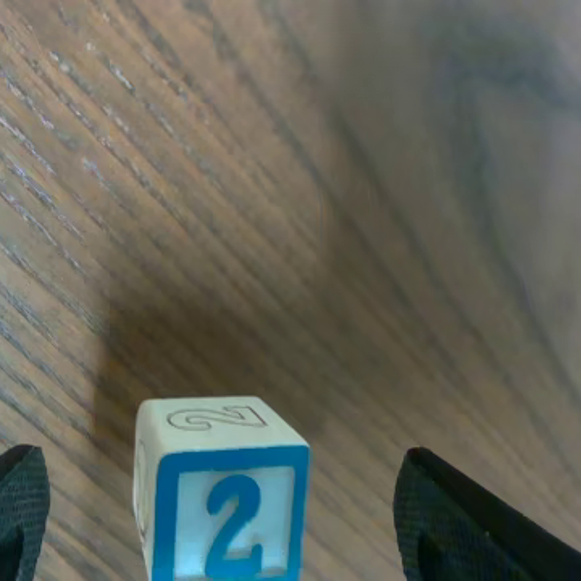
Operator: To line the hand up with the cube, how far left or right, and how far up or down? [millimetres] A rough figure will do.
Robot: Right 2 mm and up 3 mm.
